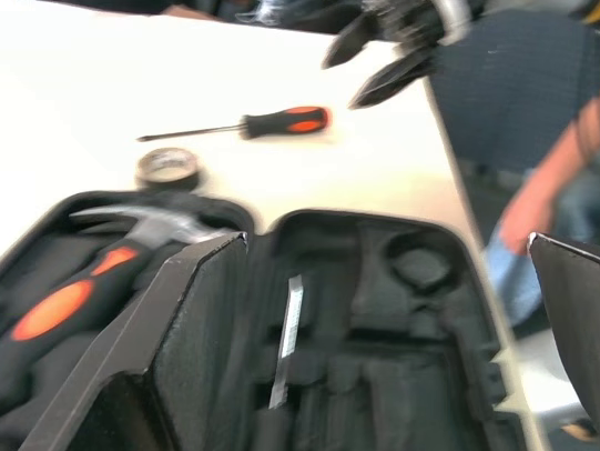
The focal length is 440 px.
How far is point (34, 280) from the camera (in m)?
0.253
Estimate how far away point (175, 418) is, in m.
0.065
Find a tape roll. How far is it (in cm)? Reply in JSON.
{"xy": [171, 168], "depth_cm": 35.9}
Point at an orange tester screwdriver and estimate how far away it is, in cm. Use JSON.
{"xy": [306, 119], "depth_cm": 43.3}
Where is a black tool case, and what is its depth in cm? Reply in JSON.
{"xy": [395, 380], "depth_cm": 23.1}
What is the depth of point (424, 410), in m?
0.238
